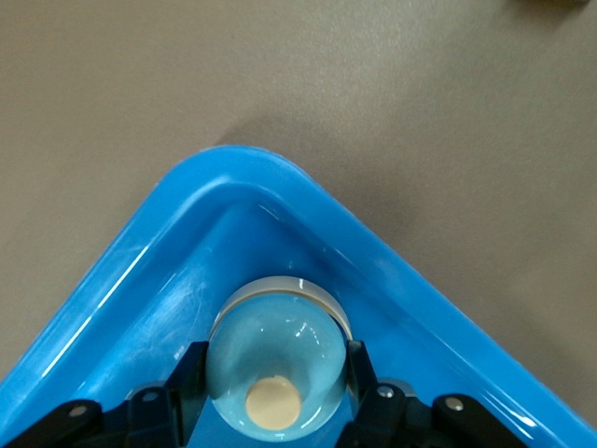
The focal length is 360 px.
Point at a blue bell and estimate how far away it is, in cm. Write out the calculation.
Location: (275, 369)
Opposite edges: (206, 359), (345, 359)
Apparent size = 345 - 206 = 139 px
Actual size ≈ 5.3 cm
Depth = focal length × actual size / apparent size = 360 × 5.3 / 139 = 13.7 cm
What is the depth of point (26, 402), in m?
0.143
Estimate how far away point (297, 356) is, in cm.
12.9
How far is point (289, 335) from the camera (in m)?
0.131
